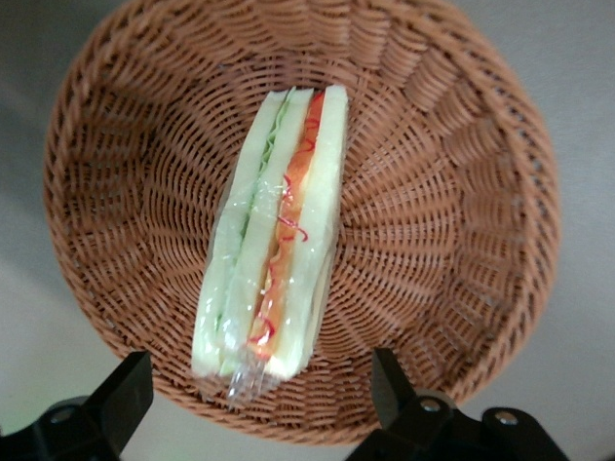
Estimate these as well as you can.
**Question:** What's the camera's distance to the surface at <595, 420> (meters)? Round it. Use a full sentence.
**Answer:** In this image, the depth of the surface at <595, 420> is roughly 0.28 m.

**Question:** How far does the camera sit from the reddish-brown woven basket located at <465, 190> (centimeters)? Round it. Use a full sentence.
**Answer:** From where the picture was taken, the reddish-brown woven basket located at <465, 190> is about 22 cm away.

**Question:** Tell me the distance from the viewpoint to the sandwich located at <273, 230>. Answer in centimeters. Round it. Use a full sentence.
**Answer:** The z-distance from the camera to the sandwich located at <273, 230> is 17 cm.

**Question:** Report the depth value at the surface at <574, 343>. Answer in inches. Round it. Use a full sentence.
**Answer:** Measured from the camera, the surface at <574, 343> is 10 in away.

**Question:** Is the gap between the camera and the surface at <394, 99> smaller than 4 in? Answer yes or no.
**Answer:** No.

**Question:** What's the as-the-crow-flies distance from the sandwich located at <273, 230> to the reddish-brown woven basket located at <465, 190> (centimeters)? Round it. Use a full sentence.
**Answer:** In the real scene, the sandwich located at <273, 230> and the reddish-brown woven basket located at <465, 190> are separated by 12 cm, point to point.

